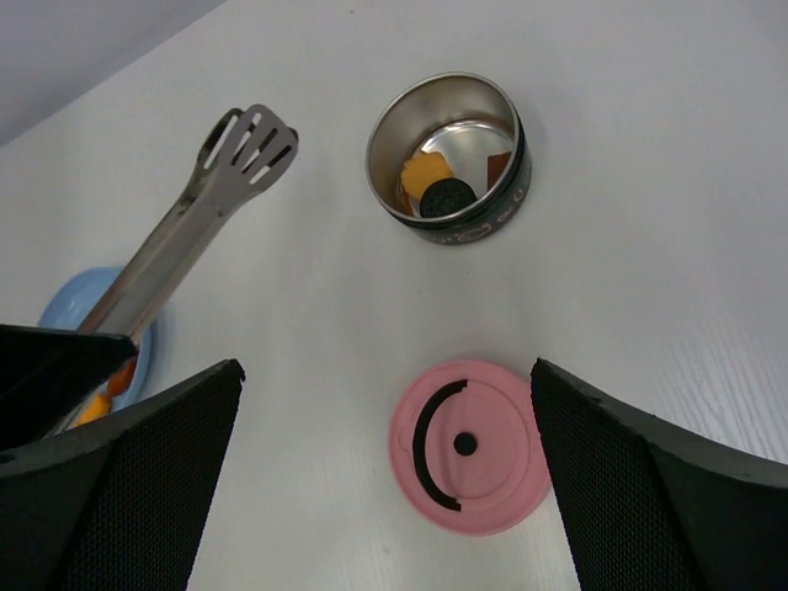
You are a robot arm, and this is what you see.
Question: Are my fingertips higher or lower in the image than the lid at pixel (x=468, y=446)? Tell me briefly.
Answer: The fingertips are higher in the image.

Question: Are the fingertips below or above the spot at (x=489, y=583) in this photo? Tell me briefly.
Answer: In the photo, the fingertips are above the spot at (x=489, y=583).

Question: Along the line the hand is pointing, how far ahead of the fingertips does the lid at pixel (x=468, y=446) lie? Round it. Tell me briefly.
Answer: 6 centimetres or so.

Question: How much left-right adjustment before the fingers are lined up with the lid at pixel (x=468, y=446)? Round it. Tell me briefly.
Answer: Roughly 6 centimetres to the right.

